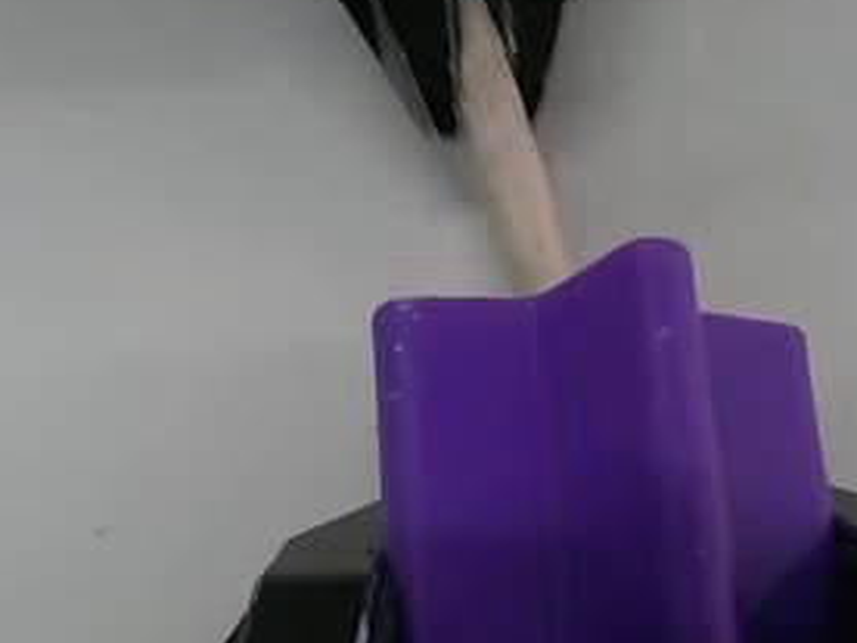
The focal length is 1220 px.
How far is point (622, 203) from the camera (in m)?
0.110
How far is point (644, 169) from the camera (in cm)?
11.1
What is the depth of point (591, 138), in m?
0.112
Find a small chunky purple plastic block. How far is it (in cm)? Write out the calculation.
Position in the image: (607, 504)
Endpoints: (390, 530), (820, 459)
Span in the image = sqrt((820 - 390)**2 + (530 - 459)**2) = 436 px
Physical span ~ 2.9 cm
Depth = focal length * physical span / span in the image = 1220 * 2.9 / 436 = 8.1 cm
